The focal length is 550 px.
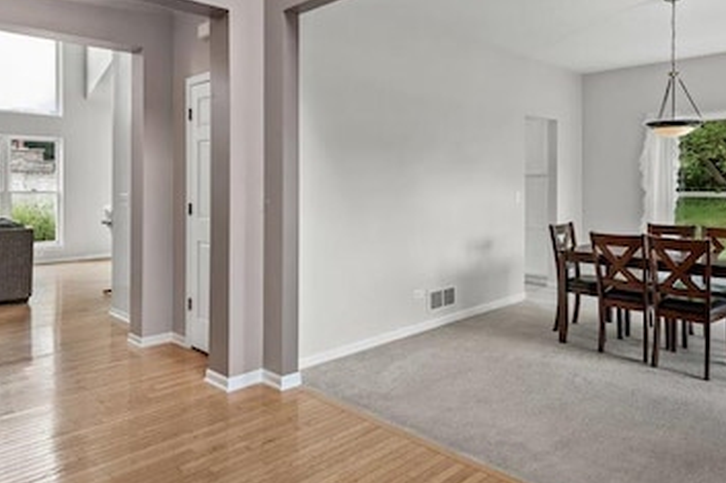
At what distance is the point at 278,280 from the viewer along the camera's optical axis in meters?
3.49

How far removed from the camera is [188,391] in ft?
11.8

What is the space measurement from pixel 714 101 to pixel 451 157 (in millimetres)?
3209

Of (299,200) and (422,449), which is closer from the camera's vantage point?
(422,449)

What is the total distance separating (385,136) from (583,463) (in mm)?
2743

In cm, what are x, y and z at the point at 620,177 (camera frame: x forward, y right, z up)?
(639, 316, 78)

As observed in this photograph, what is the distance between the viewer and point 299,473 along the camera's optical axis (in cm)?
257

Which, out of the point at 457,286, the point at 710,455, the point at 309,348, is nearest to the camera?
the point at 710,455

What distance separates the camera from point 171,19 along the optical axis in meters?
4.54

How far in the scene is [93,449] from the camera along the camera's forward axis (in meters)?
2.89

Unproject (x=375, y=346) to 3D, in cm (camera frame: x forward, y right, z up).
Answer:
(441, 12, -80)

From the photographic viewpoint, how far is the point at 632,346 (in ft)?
13.6

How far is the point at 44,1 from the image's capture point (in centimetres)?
403

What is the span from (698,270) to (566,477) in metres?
1.85

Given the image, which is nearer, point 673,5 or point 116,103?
point 673,5

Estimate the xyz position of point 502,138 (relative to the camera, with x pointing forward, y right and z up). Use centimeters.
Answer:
(546, 146, 107)

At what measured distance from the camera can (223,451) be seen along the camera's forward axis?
2.81 metres

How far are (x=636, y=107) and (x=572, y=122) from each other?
756 millimetres

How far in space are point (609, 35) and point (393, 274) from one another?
3.01 metres

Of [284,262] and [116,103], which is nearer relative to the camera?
[284,262]

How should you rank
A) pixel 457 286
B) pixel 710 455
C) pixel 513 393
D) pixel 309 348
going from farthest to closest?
pixel 457 286
pixel 309 348
pixel 513 393
pixel 710 455

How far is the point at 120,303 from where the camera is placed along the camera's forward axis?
5.49 meters

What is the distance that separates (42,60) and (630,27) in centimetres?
874
